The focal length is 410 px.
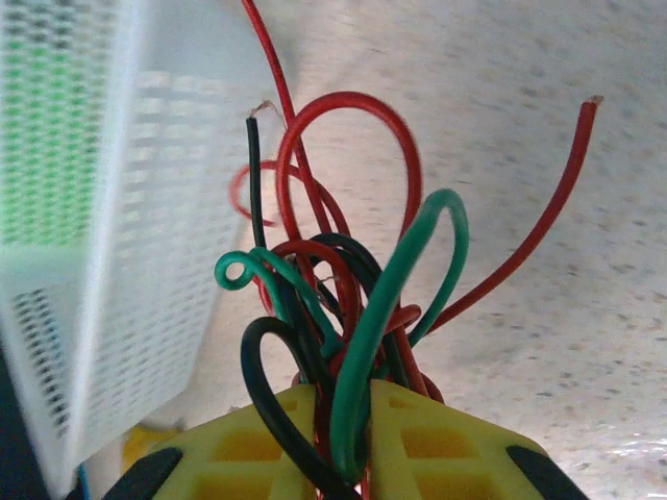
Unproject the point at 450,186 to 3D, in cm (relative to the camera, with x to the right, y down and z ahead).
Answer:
(4.9, -2.9, 17.3)

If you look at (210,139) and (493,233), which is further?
(210,139)

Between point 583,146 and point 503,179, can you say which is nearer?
point 583,146

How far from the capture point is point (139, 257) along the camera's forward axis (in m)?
0.196

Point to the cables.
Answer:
(355, 313)

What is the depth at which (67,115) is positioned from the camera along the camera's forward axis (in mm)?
346

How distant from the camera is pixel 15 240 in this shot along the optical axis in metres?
0.387

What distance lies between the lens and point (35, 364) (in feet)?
1.108

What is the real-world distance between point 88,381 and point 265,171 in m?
0.151

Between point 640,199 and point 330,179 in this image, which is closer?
point 640,199

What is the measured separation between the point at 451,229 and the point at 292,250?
0.095m

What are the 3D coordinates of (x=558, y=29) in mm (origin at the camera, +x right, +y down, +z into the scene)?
(78, -78, 141)

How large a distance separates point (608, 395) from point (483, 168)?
0.307 feet

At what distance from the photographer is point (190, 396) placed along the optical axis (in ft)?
1.165

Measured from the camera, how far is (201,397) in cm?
34.0

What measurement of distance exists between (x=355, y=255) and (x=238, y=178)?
151 millimetres

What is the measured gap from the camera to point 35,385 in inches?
12.79

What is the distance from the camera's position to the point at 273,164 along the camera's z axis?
246 mm
